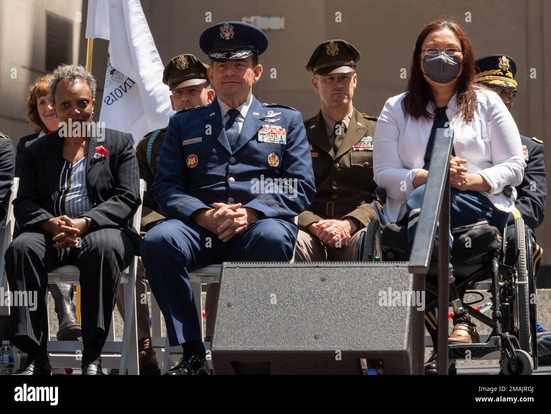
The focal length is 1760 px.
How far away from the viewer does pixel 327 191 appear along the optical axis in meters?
10.6

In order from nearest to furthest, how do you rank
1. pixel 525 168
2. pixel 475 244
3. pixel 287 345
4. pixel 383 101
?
pixel 287 345 → pixel 475 244 → pixel 525 168 → pixel 383 101

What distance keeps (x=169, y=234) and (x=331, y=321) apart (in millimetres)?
2544

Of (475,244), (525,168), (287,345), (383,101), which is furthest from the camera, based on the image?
(383,101)

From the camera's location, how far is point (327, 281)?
6340 millimetres

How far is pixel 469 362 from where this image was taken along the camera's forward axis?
14408 millimetres

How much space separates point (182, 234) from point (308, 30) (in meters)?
8.46

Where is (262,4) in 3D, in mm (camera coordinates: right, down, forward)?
(-125, -1948, 16969)

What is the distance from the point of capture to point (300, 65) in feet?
55.3

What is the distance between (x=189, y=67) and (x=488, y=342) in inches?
185

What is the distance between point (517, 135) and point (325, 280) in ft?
10.1

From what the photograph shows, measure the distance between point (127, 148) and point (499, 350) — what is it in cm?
249

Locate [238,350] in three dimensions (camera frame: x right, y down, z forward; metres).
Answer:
(-0.13, 0.49, 6.07)

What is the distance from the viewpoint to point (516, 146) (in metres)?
9.08

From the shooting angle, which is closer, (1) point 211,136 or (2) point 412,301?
(2) point 412,301

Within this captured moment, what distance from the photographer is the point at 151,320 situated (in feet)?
42.1

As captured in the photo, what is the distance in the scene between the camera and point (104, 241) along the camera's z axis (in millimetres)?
8765

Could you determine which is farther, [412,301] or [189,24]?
[189,24]

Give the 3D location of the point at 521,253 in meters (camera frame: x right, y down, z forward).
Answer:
(1.21, 0.23, 8.65)

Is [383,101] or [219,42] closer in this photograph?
[219,42]

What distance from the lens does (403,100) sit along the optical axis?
952 centimetres

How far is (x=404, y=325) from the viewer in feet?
19.5

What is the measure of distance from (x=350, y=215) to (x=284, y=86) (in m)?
6.88
